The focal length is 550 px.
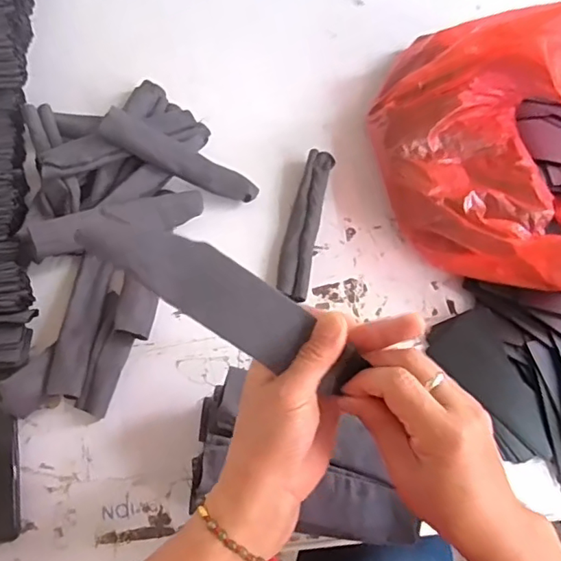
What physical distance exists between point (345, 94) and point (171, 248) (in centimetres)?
48.6

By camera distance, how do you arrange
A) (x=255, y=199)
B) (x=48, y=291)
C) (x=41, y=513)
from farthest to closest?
(x=255, y=199)
(x=48, y=291)
(x=41, y=513)

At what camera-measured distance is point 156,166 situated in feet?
2.03

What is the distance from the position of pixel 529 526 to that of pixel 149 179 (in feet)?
1.59

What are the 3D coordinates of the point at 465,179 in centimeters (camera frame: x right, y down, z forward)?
(19.1, -10.5, 62.6)

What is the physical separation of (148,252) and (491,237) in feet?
1.26

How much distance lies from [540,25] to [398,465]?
1.672 feet

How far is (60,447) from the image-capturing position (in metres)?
0.50

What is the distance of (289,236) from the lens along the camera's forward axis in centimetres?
62.4

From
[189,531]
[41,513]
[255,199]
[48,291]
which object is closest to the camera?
[189,531]

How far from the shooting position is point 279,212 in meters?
0.65

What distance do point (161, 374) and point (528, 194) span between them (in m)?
0.42

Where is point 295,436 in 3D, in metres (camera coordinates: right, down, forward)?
(0.007, 0.095, 0.327)

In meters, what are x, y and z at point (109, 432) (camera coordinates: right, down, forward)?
(-0.171, 0.151, 0.513)

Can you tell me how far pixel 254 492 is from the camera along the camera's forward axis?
1.049 ft

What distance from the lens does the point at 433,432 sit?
0.31 meters

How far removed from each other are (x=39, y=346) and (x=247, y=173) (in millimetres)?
313

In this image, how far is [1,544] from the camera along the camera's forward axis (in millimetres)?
457

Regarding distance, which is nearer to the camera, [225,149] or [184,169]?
[184,169]

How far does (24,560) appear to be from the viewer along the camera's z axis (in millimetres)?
456

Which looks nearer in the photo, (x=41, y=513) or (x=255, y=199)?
(x=41, y=513)

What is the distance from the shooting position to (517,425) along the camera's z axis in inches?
22.41

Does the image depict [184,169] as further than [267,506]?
Yes
